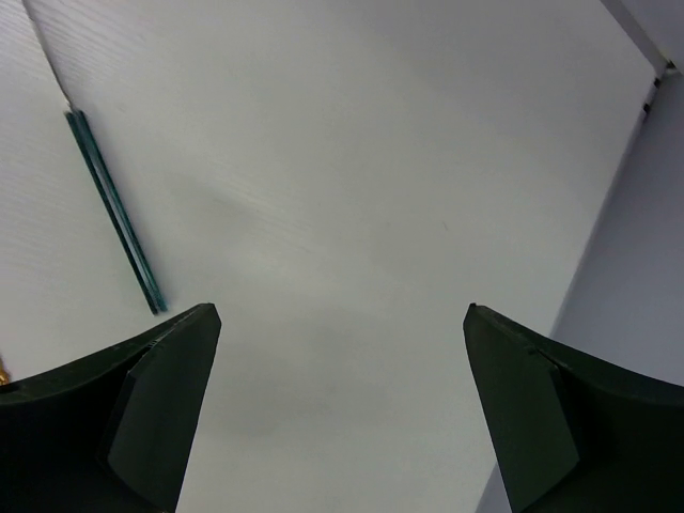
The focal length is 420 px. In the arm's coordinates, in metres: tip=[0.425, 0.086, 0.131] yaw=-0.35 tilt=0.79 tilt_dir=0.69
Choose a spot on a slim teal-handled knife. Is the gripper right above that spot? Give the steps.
Slim teal-handled knife: at (112, 208)
Spot straight below the gripper: (246, 252)
Gap right in the image ≈ -0.072 m
Gap up in the image ≈ 0.030 m
Image right, in the arm's axes = (cos(yaw), sin(yaw)) = (cos(-0.35), sin(-0.35)) = (0.939, -0.343)
Image up, in the arm's axes = (-sin(yaw), cos(yaw)) = (0.343, 0.939)
Move = gap right · image right + gap up · image up = -0.072 · (0.939, -0.343) + 0.030 · (0.343, 0.939) = (-0.057, 0.053) m
New position = tip + move = (0.425, 0.086) + (-0.057, 0.053) = (0.368, 0.139) m
Length of the move = √((-0.057)² + 0.053²) = 0.078 m
Lined up (within 0.02 m)? 0.078 ≥ 0.02, so no
